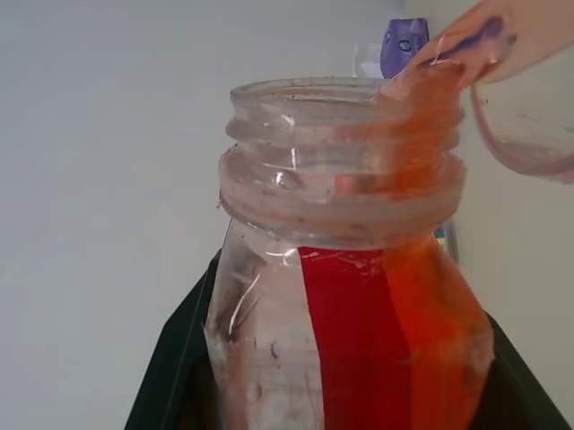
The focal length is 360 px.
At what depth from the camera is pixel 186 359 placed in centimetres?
6.2

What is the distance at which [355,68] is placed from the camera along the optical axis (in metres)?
0.56

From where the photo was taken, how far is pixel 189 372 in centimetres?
6.1

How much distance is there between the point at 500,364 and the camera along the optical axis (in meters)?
0.07

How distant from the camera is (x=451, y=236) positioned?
45.3 centimetres

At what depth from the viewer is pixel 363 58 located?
0.57m

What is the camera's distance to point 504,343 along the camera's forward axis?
7.3 cm
